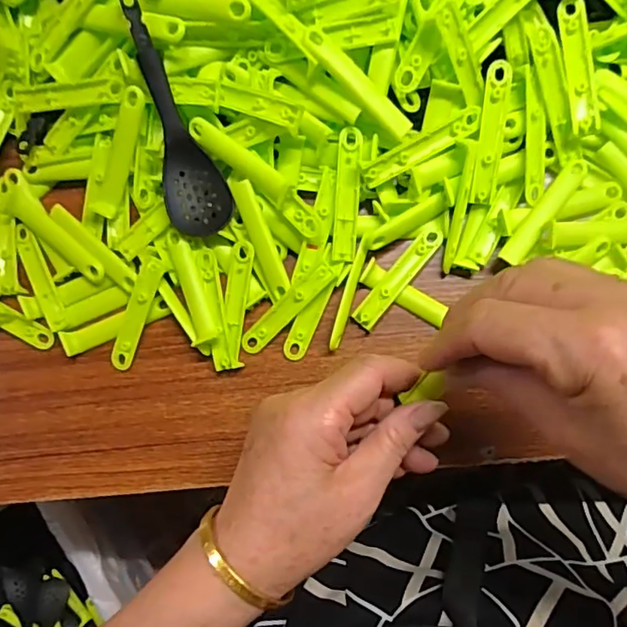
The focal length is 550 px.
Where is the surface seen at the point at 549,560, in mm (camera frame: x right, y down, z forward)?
(182, 191, 391)

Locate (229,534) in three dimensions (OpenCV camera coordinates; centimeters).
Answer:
(-4.0, 10.7, 25.2)

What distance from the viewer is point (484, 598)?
337 mm

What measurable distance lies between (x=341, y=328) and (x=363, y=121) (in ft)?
0.398

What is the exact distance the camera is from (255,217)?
350 mm

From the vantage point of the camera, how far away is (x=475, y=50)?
33.0 centimetres

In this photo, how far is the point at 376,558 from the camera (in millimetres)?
396

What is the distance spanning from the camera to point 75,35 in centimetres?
37.0

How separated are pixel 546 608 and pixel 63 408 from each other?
355mm

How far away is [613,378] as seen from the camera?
0.600 ft

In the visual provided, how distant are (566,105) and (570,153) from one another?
27mm

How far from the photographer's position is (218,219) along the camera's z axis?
1.180 ft

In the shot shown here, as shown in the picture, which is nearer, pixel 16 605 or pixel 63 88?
pixel 63 88

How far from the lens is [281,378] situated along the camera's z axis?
1.177ft

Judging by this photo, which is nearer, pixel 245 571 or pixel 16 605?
pixel 245 571

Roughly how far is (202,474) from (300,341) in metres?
0.110

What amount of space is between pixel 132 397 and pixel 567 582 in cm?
34.0

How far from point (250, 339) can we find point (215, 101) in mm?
142

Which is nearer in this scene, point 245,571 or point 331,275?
point 245,571

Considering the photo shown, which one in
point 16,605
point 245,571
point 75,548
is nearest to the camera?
point 245,571

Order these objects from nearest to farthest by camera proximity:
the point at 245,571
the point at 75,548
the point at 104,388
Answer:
the point at 245,571
the point at 104,388
the point at 75,548

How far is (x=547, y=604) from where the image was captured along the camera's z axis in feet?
1.142

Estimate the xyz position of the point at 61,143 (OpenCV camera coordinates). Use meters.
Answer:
(-0.158, -0.103, 0.375)
